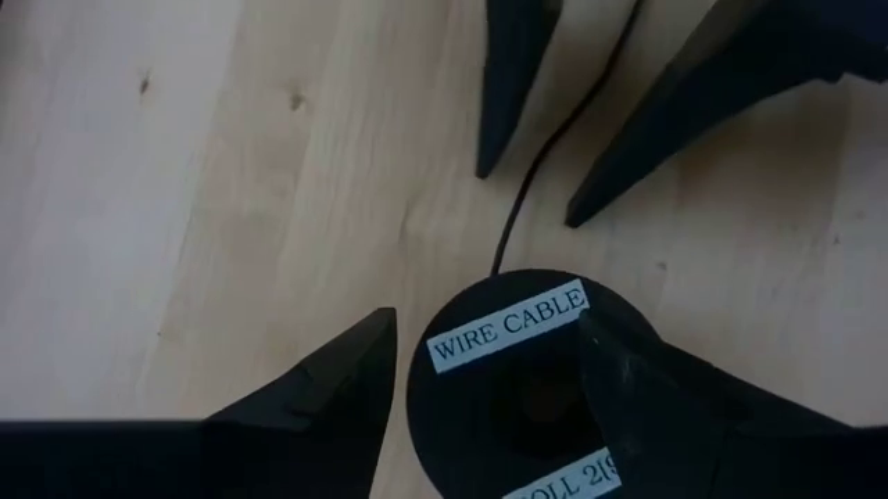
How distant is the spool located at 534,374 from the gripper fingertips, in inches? 0.8 inches
